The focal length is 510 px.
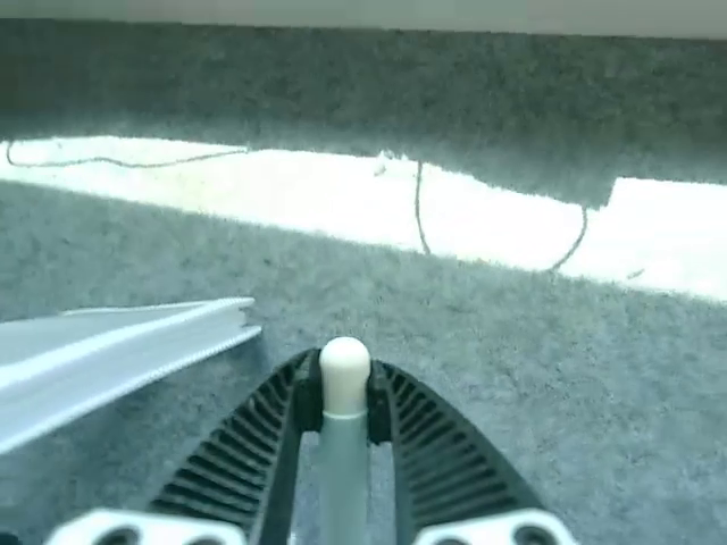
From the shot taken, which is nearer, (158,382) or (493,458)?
(493,458)

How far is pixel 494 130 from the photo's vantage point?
1.050 ft

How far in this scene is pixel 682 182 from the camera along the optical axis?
0.932 feet

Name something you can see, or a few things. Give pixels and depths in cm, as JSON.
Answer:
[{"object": "rounded white cap", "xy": [344, 376], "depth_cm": 11.9}]

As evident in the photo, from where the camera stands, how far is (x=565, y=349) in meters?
0.25

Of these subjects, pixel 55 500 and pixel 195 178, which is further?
pixel 195 178

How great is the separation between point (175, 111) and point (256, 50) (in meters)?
0.08

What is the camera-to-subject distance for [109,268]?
31.4 centimetres

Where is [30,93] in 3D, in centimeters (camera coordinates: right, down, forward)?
(-27.3, -14.1, 40.3)

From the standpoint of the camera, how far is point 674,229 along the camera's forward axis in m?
0.27

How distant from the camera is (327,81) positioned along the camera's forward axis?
0.36 m

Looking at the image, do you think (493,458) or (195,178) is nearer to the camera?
(493,458)

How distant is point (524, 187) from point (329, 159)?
0.12m

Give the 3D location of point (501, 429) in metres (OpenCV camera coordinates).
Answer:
(0.058, 0.072, 0.237)

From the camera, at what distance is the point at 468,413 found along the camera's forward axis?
242 millimetres

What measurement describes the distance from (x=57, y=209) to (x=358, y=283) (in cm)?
21.6

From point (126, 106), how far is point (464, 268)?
0.28 meters

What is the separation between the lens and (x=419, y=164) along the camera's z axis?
0.32m
